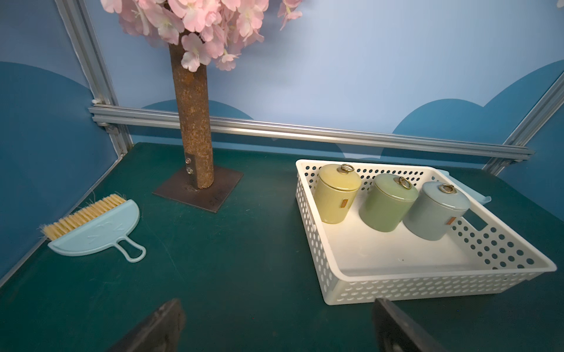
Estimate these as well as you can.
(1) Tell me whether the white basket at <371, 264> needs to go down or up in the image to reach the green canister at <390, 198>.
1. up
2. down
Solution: 1
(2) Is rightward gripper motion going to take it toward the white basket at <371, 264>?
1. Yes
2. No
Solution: 1
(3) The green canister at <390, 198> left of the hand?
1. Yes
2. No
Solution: 2
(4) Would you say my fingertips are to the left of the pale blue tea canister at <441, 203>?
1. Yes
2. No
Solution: 1
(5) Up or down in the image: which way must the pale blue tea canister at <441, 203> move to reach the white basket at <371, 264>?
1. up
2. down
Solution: 2
